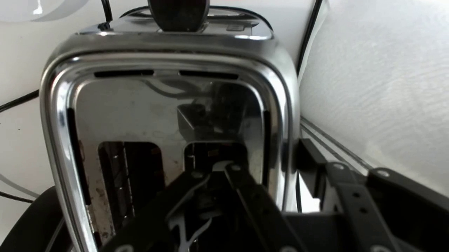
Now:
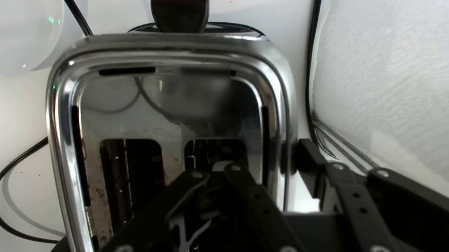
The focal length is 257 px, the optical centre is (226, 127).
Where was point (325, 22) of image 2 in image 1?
[319, 30]
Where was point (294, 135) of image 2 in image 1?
moved
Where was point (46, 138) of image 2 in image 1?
[34, 92]
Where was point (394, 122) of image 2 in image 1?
[369, 117]
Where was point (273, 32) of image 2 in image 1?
[273, 29]
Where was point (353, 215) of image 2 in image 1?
on the gripper
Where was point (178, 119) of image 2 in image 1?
moved
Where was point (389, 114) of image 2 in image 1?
[366, 111]
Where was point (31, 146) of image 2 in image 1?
[15, 98]
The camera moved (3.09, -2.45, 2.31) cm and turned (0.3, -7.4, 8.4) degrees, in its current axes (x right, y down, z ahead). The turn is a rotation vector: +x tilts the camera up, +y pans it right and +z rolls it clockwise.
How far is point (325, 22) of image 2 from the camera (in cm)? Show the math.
Match in image 1: (319, 30)
Lens distortion: small
Without the rotation = (319, 30) rotated by (-0.3, 7.4, -8.4) degrees = (342, 11)
Disparity in x = 342 − 325 = 17 px
Pixels from centre = 342 − 226 = 116 px
Depth = (focal length × move right − pixels from centre × move ahead) / disparity = (257 × 3.09 − 116 × 2.31) / 17 = (794.13 − 267.96) / 17 = 526.17 / 17 = 31.0 cm
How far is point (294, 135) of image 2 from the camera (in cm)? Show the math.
Match in image 1: it moved, so can't triangulate
Depth ≈ 15.0 cm
